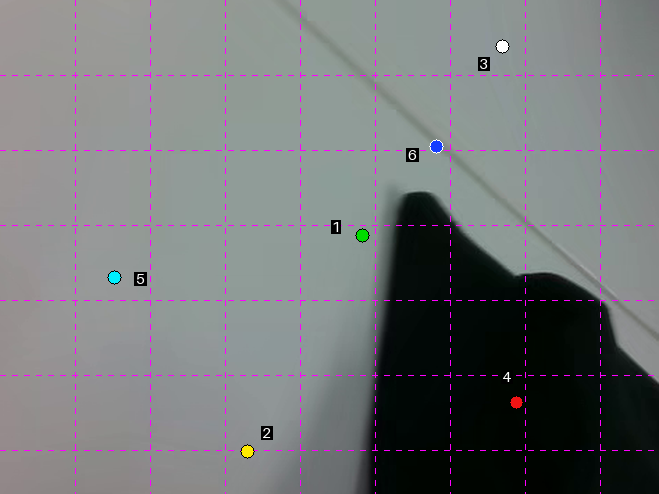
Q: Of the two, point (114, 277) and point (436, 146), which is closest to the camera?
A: point (114, 277)
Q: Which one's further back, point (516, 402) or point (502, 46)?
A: point (502, 46)
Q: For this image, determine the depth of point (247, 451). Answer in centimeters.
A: about 19.6 centimeters
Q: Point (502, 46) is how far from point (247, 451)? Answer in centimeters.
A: about 30.9 centimeters
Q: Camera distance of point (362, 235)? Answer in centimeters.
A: about 27.1 centimeters
